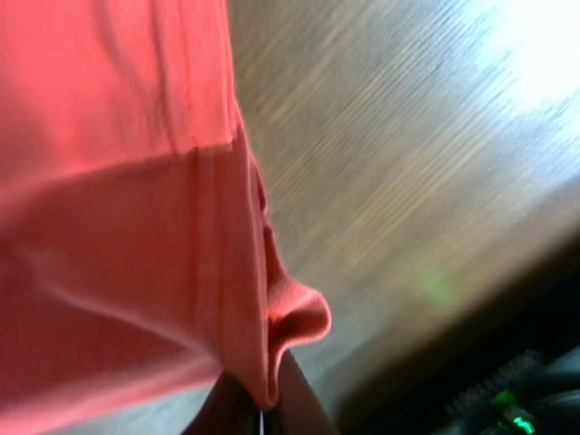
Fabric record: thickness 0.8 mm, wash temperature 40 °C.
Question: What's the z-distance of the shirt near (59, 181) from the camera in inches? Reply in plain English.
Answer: Somewhere near 4.4 in.

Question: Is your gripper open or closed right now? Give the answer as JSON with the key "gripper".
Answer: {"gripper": "closed"}

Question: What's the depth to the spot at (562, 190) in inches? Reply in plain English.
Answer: 5.6 in.

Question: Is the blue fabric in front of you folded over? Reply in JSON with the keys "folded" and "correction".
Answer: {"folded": true, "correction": "The fabric is red, not blue."}

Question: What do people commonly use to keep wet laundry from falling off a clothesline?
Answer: Clothespins

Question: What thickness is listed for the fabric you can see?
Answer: 0.8 mm

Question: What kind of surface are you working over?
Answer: It looks like a brownish surface with a wood-like grain.

